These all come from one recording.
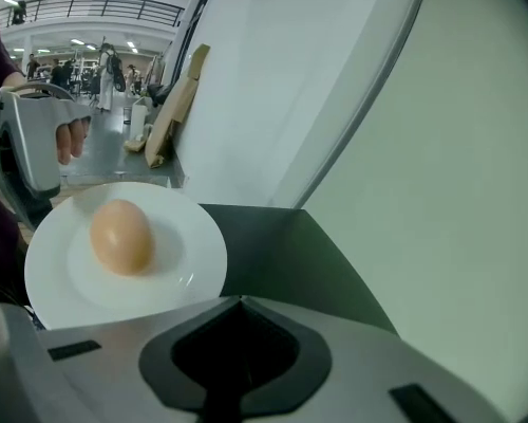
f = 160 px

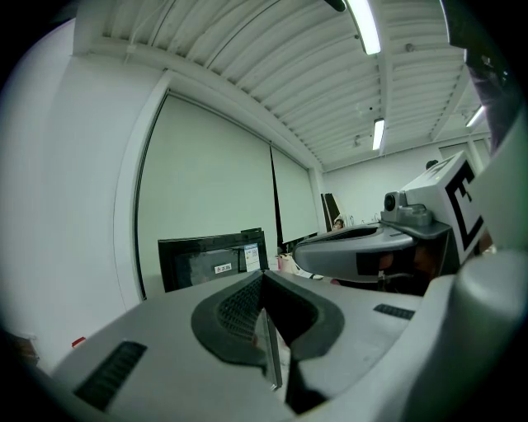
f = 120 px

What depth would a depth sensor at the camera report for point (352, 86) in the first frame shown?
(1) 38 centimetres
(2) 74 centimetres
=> (1) 38 centimetres
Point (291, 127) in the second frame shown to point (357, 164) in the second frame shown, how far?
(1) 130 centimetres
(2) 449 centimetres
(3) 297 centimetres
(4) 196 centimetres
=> (3) 297 centimetres
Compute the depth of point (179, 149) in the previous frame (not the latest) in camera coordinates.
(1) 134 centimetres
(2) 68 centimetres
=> (1) 134 centimetres
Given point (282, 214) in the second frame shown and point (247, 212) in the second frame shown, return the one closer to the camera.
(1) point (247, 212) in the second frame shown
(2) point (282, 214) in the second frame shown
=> (1) point (247, 212) in the second frame shown
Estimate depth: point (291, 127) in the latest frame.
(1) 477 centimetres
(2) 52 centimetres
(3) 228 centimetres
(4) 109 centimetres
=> (3) 228 centimetres
